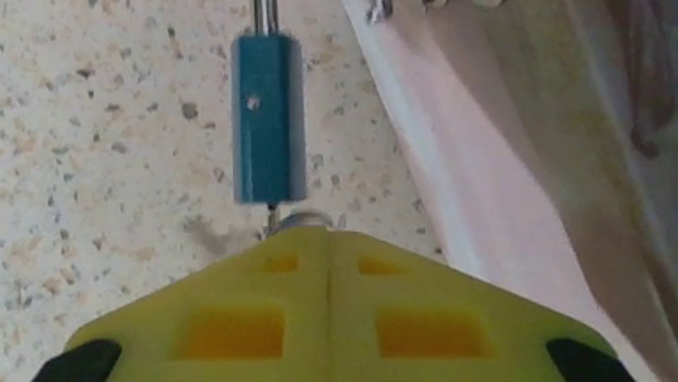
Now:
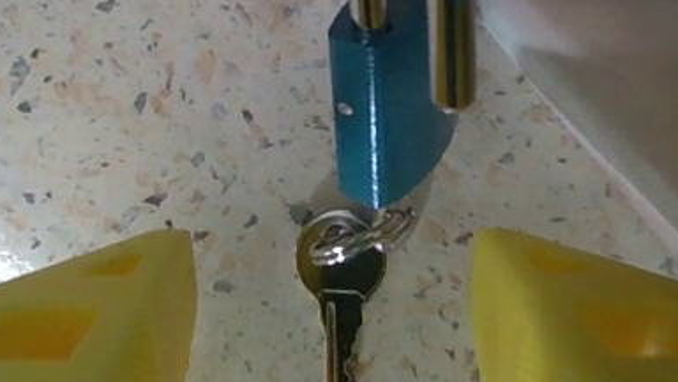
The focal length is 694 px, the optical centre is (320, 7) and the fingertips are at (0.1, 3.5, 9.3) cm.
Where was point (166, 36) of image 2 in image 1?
out of view
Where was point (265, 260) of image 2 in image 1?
[155, 137]
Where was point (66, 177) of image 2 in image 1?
[19, 38]
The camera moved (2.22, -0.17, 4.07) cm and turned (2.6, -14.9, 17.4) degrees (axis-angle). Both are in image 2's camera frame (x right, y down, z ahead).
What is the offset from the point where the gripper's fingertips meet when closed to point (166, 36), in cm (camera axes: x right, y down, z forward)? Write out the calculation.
Match in image 1: out of view, so can't triangulate
Depth ≈ 11.2 cm
Right of the camera = (x − centre x) × depth / focal length = (166 − 320) × 11.2 / 694 = -2.5 cm
Down from the camera = (y − centre y) × depth / focal length = (36 − 7) × 11.2 / 694 = 0.5 cm
From the fingertips = (right, down, depth) − fingertips = (-2.5, 0.5, 11.2) − (0.1, 3.5, 9.3) = (-2.6, -3.0, 1.9) cm
Between the fingers? no
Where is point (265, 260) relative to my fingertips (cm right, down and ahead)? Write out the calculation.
Match in image 1: (155, 137)
Lens distortion: small
With the camera's turn undone = (155, 137) rotated by (-2.6, 14.9, -17.4) degrees = (385, 183)
Parallax in x = 385 − 265 = 120 px
Pixels from centre = 385 − 320 = 65 px
Depth = (focal length × move right − pixels from centre × move ahead) / parallax = (694 × 2.22 − 65 × 4.07) / 120 = (1540.68 − 264.55) / 120 = 1276.13 / 120 = 10.6 cm
Right of the camera = (x − centre x) × depth / focal length = (265 − 320) × 10.6 / 694 = -0.8 cm
Down from the camera = (y − centre y) × depth / focal length = (260 − 7) × 10.6 / 694 = 3.9 cm
From the fingertips = (right, down, depth) − fingertips = (-0.8, 3.9, 10.6) − (0.1, 3.5, 9.3) = (-0.9, 0.4, 1.3) cm
Between the fingers? maybe
